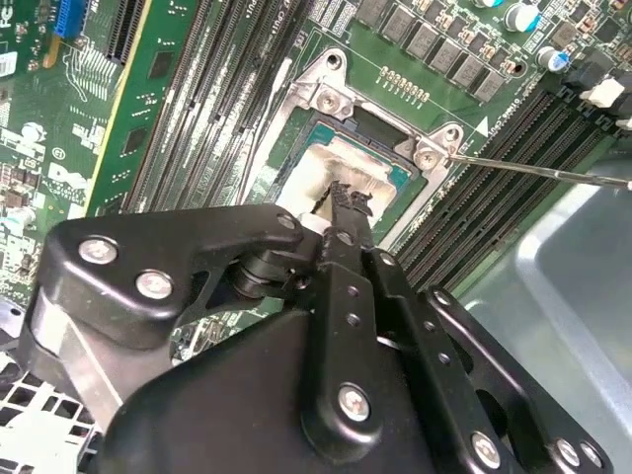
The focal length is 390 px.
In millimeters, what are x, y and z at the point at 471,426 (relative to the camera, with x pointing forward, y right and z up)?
(69, 28, -34)

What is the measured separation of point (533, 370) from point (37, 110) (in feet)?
0.730

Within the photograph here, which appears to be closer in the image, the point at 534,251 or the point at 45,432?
the point at 534,251

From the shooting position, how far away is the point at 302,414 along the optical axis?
62 millimetres

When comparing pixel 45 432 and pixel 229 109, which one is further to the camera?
pixel 45 432

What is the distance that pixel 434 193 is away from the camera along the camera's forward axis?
0.568ft

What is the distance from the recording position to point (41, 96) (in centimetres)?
15.0

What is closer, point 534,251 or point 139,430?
point 139,430

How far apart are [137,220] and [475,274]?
16.7 centimetres

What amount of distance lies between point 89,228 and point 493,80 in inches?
5.48

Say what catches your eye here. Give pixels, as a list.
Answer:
- thin wire locking lever [534, 172]

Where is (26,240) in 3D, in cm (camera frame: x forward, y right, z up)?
(18.7, -13.9, -0.3)

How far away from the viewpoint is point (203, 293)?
0.095 metres

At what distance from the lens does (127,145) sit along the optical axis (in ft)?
0.453

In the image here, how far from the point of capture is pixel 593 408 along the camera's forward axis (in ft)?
0.427

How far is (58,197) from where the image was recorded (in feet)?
0.573

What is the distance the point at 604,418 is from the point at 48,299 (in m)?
0.159

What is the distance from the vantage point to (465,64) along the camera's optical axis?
138mm
